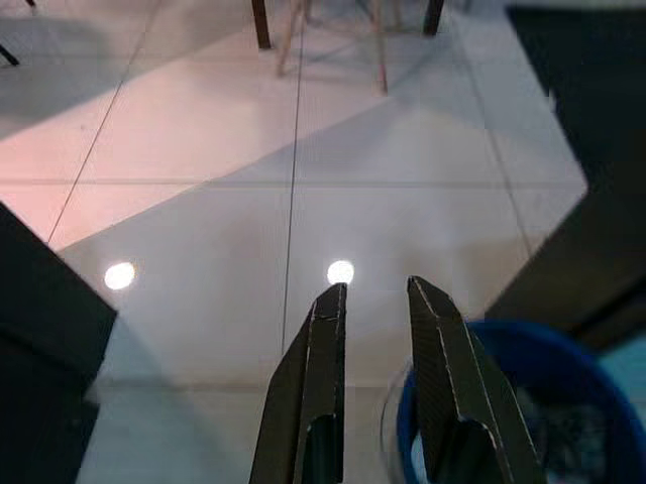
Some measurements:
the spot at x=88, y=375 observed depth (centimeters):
70.7
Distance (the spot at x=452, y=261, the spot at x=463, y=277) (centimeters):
4.3
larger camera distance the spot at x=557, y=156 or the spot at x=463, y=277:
spot at x=557, y=156
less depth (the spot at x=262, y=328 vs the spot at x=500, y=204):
spot at x=262, y=328
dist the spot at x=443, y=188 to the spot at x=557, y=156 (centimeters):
34.0
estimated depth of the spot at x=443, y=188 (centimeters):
100.4
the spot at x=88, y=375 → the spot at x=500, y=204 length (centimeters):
92.8
